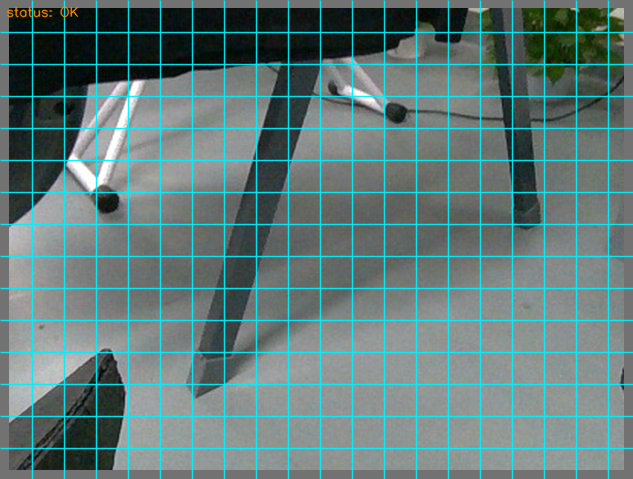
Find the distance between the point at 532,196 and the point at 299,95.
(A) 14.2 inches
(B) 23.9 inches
(B)
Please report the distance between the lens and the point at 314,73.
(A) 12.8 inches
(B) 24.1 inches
(B)
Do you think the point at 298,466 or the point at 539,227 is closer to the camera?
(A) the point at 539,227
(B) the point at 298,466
(B)
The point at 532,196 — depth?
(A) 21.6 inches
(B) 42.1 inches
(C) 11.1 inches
(B)
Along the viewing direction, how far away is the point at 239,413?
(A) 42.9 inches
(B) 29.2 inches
(B)
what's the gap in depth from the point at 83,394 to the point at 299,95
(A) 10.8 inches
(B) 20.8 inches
(B)
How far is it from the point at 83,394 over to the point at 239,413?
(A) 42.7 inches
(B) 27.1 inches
(B)
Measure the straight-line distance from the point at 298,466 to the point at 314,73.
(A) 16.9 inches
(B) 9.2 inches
(A)
